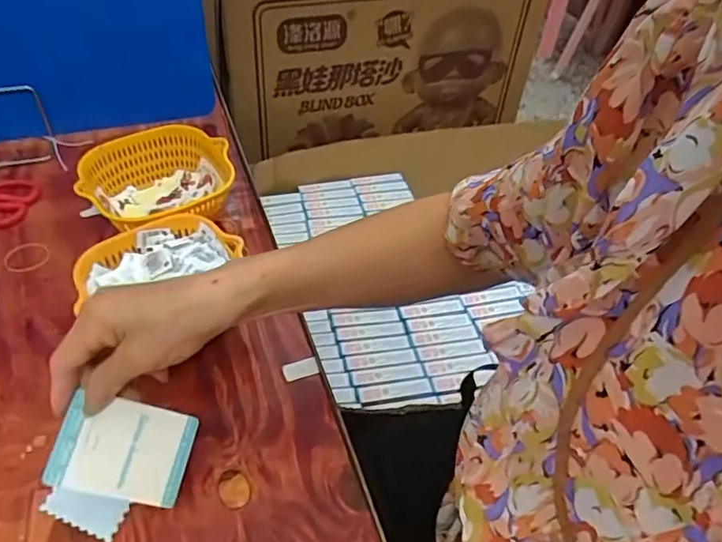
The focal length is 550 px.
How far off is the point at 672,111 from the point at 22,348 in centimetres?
52.1

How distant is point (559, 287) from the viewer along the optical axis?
25.8 cm

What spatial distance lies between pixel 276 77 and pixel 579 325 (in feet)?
2.34

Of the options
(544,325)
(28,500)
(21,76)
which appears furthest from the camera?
(21,76)

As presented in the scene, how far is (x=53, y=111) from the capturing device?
685 millimetres

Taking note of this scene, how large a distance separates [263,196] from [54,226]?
0.35 meters

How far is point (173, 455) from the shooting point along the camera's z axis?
0.38m

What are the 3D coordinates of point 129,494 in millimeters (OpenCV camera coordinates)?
(-158, 153, 364)

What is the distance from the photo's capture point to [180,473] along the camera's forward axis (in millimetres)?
384

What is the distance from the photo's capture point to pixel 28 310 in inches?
20.00

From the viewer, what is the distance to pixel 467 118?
3.404 ft

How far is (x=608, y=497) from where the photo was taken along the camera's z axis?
24.4cm

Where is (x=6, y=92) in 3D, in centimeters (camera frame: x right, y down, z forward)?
(-42.5, -21.5, 62.7)

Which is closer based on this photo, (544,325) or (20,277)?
(544,325)

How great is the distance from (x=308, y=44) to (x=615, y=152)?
25.93 inches

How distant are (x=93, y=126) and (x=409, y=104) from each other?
51.5 centimetres

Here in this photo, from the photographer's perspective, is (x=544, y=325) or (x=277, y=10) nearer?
(x=544, y=325)

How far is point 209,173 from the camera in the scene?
60.9 cm

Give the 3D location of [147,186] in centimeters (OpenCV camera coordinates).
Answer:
(-25.2, -10.0, 62.7)

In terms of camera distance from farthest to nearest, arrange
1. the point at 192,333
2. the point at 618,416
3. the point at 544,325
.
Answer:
the point at 192,333, the point at 544,325, the point at 618,416

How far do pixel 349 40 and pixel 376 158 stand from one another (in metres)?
0.19

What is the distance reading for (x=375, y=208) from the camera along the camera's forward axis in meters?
0.91
